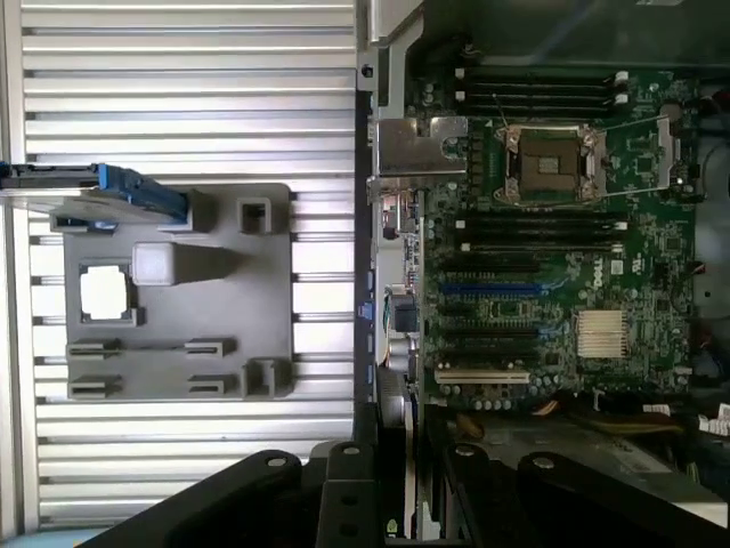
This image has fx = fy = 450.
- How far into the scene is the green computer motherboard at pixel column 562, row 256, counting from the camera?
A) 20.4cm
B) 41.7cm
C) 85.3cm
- B) 41.7cm
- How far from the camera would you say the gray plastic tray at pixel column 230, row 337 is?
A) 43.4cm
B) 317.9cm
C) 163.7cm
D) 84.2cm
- A) 43.4cm
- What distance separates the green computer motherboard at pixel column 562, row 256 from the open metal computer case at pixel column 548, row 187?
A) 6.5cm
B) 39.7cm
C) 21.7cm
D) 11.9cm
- A) 6.5cm
